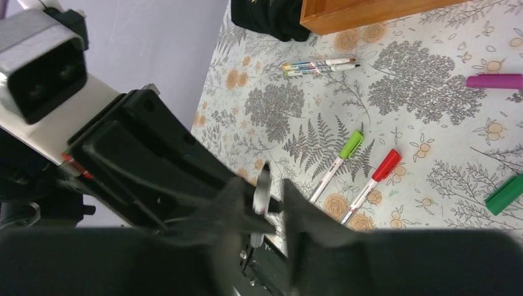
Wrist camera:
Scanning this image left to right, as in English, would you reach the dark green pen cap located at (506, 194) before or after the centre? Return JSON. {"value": "after"}
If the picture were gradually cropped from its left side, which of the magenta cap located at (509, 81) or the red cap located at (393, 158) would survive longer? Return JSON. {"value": "the magenta cap"}
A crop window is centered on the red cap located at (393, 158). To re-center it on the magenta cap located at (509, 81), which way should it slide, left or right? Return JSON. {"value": "right"}
